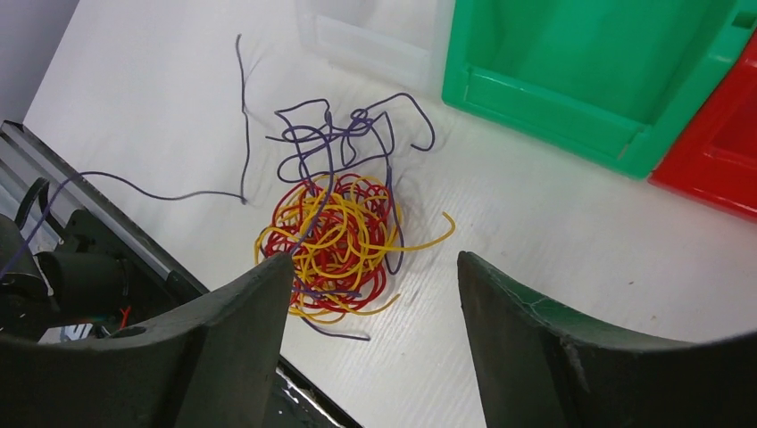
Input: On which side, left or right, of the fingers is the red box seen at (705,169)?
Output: right
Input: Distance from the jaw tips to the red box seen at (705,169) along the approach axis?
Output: 44 millimeters
